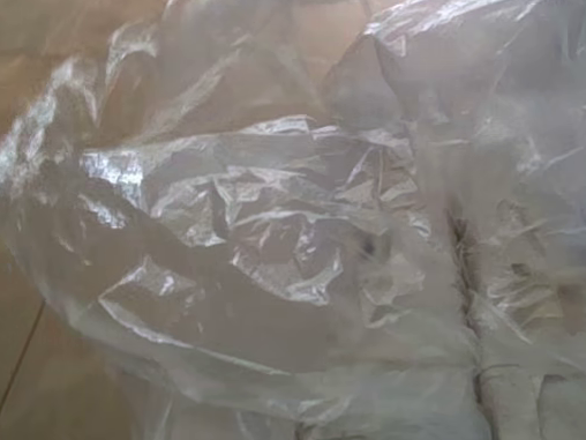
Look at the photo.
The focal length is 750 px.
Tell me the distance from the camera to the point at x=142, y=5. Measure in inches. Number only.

49.6

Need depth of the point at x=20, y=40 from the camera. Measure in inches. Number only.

48.3

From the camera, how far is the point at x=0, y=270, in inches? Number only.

37.6

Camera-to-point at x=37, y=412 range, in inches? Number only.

32.4

